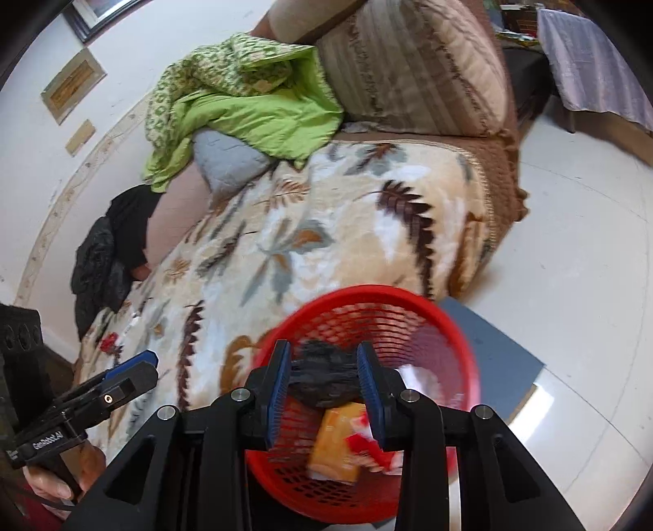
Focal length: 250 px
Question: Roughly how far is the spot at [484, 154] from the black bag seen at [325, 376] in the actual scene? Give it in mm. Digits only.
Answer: 405

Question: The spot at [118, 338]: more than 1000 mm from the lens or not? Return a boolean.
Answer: false

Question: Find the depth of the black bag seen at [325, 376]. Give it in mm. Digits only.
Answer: 227

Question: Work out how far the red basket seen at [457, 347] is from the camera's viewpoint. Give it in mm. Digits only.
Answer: 160

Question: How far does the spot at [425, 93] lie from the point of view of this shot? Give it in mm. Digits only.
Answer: 308

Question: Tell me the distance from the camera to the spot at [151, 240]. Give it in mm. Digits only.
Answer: 750

